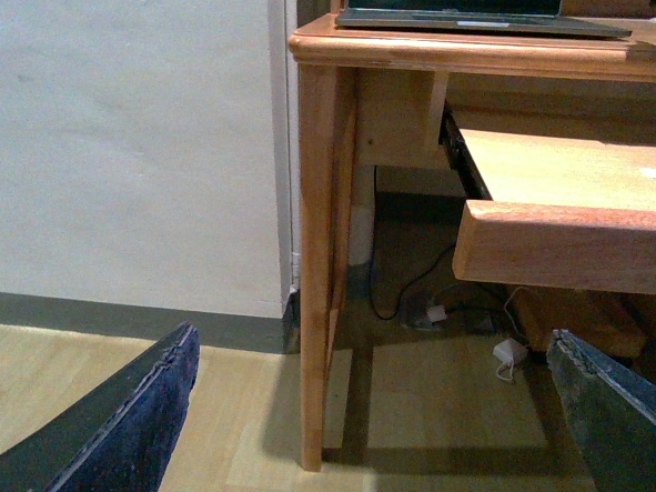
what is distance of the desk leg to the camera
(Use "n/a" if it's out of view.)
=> 22.0 inches
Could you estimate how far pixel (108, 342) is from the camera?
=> 42.0 inches
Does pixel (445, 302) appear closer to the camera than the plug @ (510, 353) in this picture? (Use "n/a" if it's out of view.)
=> no
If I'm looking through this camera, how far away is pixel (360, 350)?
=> 42.4 inches
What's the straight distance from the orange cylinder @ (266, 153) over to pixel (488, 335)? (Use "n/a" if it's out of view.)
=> n/a
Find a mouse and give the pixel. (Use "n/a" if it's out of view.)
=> n/a
